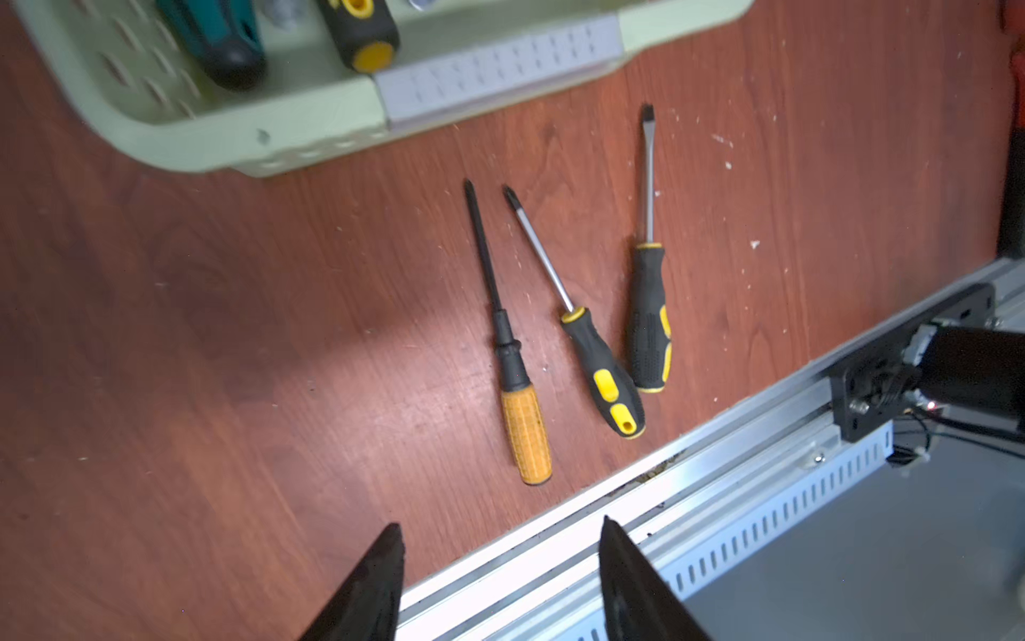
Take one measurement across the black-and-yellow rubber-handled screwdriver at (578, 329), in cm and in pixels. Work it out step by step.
True span ≈ 15.6 cm
Opposite edges: (503, 190), (637, 436)
Span in the image = √((637 - 503)² + (436 - 190)²) = 280 px
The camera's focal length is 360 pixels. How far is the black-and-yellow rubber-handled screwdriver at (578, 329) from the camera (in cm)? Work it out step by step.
Distance from the camera = focal length · true span / span in the image = 360 · 15.6 / 280 = 20.1 cm
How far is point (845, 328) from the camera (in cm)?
29.2
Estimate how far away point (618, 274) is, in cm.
22.2
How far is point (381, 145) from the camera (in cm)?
17.3
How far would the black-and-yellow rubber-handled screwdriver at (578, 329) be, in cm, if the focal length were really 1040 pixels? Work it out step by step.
Distance from the camera = focal length · true span / span in the image = 1040 · 15.6 / 280 = 57.9 cm
